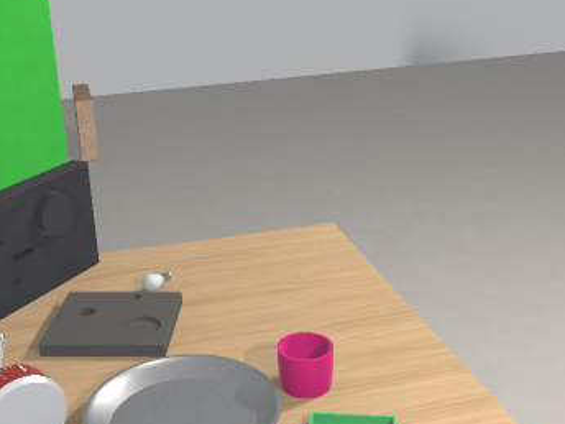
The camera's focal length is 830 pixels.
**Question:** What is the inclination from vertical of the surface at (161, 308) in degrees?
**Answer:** 90

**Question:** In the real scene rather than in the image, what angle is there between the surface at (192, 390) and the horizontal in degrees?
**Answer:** 0

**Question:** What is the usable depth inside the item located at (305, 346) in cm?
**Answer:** 3.8

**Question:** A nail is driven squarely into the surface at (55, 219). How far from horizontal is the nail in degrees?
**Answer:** 0

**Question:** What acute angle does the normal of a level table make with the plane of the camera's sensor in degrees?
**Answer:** 21

